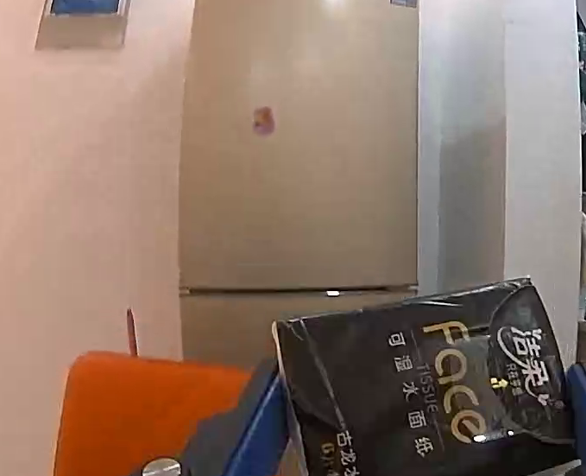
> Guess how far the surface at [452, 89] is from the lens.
Estimated at 1603 millimetres.
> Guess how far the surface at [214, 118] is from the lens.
Estimated at 1108 millimetres.
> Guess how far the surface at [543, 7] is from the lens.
Estimated at 1252 millimetres.
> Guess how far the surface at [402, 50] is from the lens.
Estimated at 1146 millimetres.
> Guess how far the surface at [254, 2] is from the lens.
Estimated at 1109 millimetres.
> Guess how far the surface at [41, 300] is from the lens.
Estimated at 1577 millimetres.
